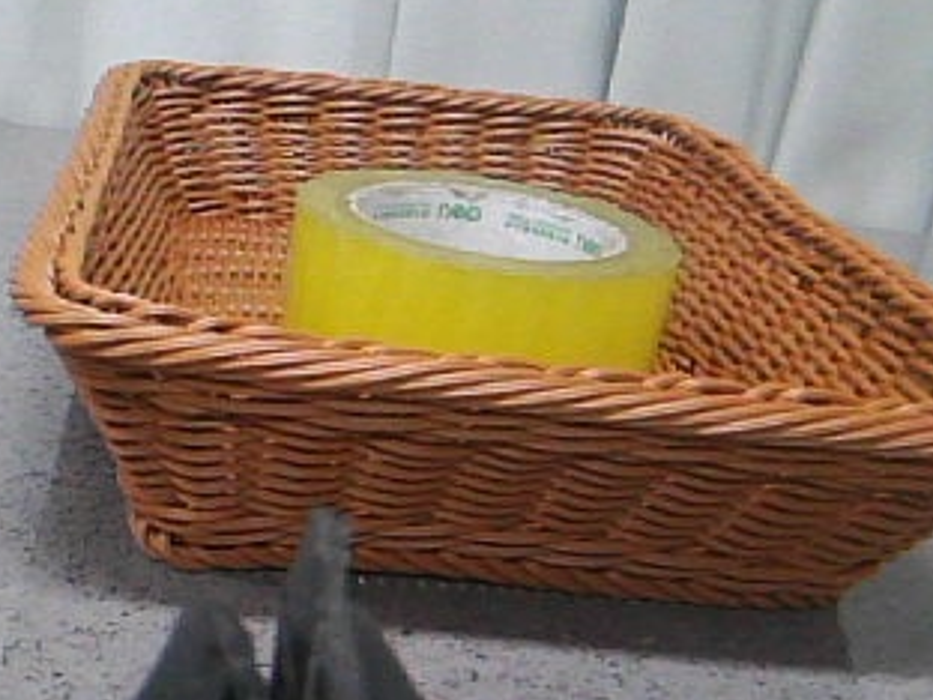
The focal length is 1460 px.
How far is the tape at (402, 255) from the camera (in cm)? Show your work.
Physical size ≈ 10.5 cm
Opposite edges: (290, 244), (671, 286)
Apparent size = √((671 - 290)² + (286 - 244)²) = 383 px
Depth = focal length × physical size / apparent size = 1460 × 10.5 / 383 = 40.0 cm
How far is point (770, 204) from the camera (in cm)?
49.4
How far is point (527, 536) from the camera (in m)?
0.331
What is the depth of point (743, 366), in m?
0.453
